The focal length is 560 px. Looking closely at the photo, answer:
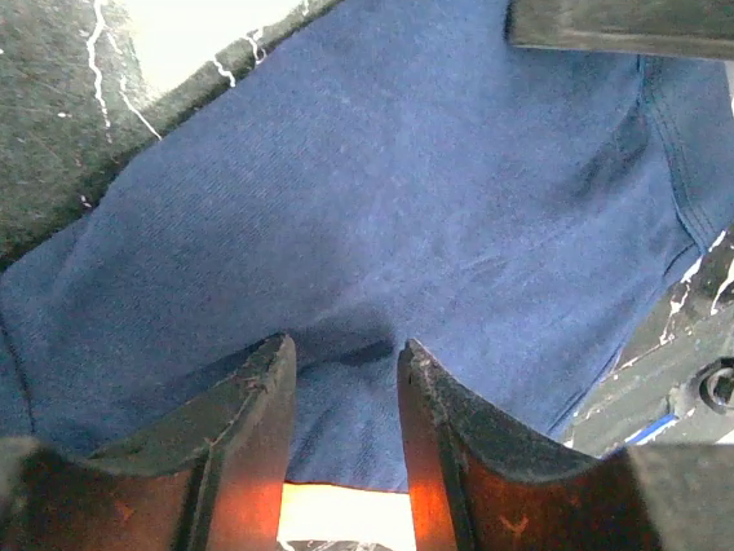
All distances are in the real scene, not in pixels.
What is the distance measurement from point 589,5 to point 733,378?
0.934 feet

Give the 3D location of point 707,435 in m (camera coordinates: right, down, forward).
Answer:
(0.224, 0.105, 0.368)

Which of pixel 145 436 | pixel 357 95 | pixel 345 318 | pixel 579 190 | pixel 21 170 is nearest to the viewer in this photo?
pixel 145 436

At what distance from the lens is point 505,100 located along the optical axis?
0.477 feet

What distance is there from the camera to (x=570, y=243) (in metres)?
0.181

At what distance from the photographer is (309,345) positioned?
0.145 meters

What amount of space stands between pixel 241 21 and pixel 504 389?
0.146m

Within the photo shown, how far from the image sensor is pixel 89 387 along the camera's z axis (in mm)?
112

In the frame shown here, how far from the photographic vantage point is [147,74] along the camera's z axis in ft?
0.345

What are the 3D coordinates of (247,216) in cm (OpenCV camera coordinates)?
(-2.6, -1.3, 11.9)

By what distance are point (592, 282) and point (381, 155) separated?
0.339 ft

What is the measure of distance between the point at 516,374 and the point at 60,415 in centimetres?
14.3

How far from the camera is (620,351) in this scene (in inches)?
9.93

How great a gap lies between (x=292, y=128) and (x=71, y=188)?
4.5 cm

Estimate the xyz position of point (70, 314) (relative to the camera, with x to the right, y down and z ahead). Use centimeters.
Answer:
(-5.7, 0.8, 10.6)

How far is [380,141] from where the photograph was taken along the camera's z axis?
129 millimetres

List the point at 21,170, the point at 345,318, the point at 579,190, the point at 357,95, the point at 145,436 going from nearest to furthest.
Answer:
the point at 145,436 → the point at 21,170 → the point at 357,95 → the point at 345,318 → the point at 579,190

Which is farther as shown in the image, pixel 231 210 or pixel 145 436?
pixel 231 210

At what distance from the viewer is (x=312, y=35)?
0.116 m

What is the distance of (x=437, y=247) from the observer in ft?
0.493

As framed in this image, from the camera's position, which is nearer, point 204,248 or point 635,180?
point 204,248

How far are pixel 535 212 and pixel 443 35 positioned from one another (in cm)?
6.2
